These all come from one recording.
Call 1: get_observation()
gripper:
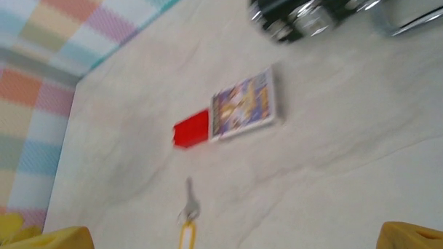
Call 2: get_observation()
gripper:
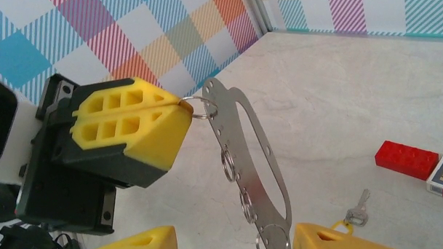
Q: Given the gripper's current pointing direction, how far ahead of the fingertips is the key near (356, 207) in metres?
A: 0.215 m from the fingertips.
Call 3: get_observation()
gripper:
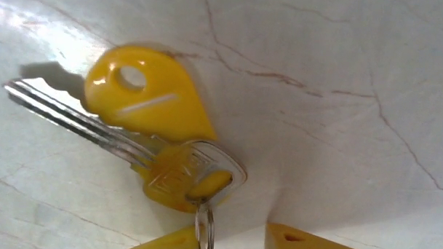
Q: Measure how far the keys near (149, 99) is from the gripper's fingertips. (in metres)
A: approx 0.057 m
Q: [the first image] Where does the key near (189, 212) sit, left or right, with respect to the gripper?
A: Left!
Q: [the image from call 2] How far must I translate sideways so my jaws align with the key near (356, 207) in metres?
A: Approximately 0.159 m to the right.
